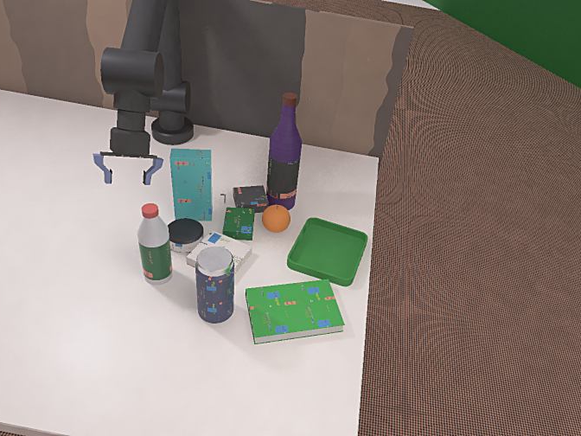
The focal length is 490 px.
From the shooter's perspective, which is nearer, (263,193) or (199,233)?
(199,233)

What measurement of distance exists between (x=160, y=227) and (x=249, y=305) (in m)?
0.23

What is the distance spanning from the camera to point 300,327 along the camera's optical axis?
0.95 m

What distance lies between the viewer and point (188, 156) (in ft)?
3.53

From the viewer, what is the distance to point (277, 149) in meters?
1.13

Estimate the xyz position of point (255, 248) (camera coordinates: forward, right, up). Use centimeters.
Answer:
(113.7, -8.0, -7.1)

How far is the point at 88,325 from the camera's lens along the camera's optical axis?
0.95 metres

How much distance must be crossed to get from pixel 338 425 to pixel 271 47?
961mm

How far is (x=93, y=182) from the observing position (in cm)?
126.8

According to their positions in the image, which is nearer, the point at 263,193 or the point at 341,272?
the point at 341,272

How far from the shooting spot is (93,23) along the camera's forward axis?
1.38 m

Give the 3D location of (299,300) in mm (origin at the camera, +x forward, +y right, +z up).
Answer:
(1003, 19, -169)

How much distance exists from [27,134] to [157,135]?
35.2 centimetres

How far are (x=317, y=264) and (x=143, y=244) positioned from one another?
38.0 cm

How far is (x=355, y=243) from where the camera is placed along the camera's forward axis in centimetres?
117.4

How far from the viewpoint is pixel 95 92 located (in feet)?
4.99

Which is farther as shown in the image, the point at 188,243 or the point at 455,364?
the point at 455,364
